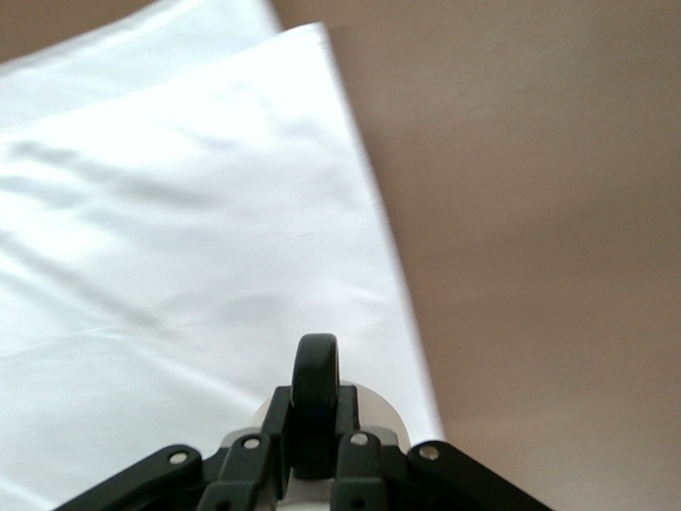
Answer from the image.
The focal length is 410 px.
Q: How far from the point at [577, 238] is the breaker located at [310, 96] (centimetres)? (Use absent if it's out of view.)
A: absent
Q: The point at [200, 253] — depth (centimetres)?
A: 28.8 cm
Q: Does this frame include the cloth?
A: Yes
